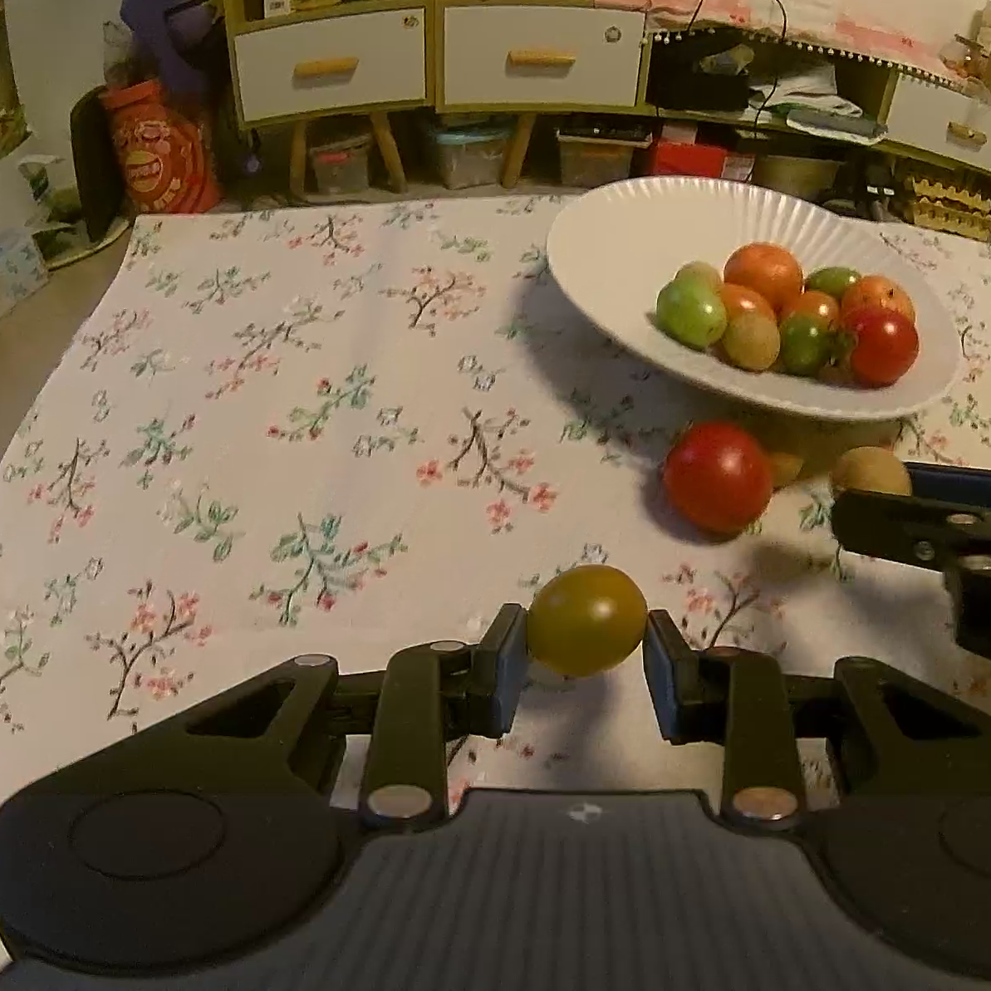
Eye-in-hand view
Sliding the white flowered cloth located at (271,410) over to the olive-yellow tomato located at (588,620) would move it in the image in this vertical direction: down.
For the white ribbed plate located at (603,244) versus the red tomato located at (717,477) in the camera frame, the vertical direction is up.
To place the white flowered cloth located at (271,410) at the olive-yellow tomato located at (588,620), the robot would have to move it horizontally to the right in the image.
